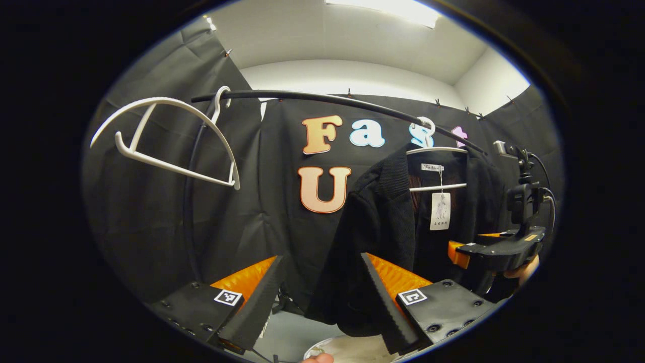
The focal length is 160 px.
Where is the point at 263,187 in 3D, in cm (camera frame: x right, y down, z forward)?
(-37.9, 2.7, 98.9)

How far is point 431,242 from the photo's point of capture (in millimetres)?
270

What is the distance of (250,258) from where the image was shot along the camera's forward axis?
0.82m

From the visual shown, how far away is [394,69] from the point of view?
46.12 inches

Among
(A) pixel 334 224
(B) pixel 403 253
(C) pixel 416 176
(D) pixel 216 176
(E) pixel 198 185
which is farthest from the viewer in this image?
(A) pixel 334 224

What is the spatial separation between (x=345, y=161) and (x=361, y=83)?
97.3 cm

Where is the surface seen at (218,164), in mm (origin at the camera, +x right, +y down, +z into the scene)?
(-514, -108, 681)

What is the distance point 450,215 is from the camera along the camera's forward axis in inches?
10.15

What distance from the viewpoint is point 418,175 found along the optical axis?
1.005 ft

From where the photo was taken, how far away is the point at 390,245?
27.5 centimetres

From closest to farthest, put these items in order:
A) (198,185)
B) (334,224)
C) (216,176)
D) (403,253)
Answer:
(403,253), (198,185), (216,176), (334,224)

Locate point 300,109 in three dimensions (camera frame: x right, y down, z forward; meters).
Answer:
(-0.162, -0.616, 1.062)

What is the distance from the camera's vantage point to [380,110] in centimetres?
27.8

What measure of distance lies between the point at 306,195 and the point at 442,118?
1.17m

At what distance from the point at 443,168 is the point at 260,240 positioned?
1.01 meters

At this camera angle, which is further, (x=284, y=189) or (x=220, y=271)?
(x=284, y=189)

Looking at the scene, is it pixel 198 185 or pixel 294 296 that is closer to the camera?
pixel 198 185

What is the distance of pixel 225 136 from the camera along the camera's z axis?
72.2 centimetres

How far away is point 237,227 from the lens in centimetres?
80.2

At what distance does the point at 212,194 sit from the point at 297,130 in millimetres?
689

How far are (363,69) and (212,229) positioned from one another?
1.96m

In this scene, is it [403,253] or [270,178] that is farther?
[270,178]

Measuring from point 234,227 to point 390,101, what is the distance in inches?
55.85
